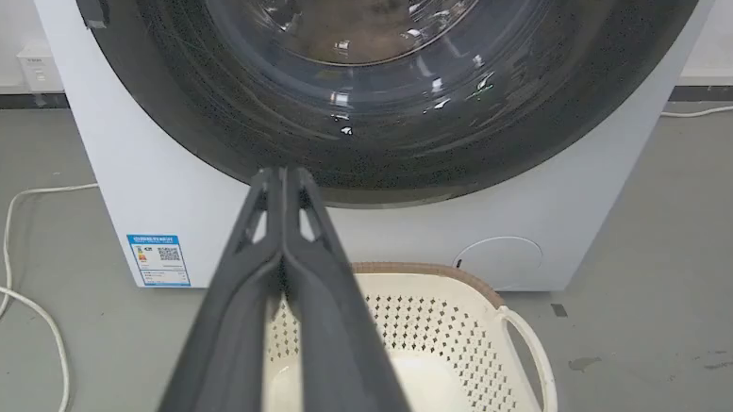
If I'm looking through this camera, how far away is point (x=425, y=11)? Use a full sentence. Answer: The distance from the camera to point (x=425, y=11) is 441 millimetres.
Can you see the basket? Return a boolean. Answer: true
